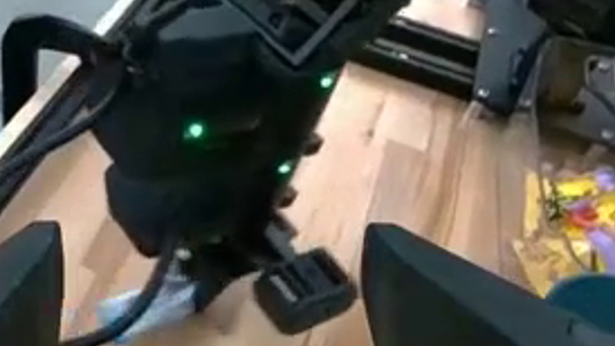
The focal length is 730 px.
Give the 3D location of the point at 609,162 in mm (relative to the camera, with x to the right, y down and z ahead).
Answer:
(254, -10, 693)

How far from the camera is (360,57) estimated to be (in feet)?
2.351

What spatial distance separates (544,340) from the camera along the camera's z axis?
77 millimetres

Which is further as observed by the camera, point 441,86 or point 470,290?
point 441,86

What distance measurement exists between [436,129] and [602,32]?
0.488ft

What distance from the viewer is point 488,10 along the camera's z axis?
798 mm

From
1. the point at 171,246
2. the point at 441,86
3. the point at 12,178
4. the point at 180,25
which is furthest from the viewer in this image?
the point at 441,86

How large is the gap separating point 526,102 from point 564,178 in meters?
0.083

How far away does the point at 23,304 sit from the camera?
7.9 centimetres

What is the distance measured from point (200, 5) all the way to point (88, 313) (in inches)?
9.12

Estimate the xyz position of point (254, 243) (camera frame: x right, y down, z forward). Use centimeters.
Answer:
(-3.2, 4.1, 42.9)

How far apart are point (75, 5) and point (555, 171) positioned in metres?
1.776

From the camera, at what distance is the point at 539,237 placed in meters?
0.587

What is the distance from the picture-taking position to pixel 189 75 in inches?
12.14

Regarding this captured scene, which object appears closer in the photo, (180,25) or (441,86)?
(180,25)

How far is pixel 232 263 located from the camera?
437 mm

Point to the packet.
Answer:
(164, 306)

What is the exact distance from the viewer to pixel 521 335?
0.077 meters
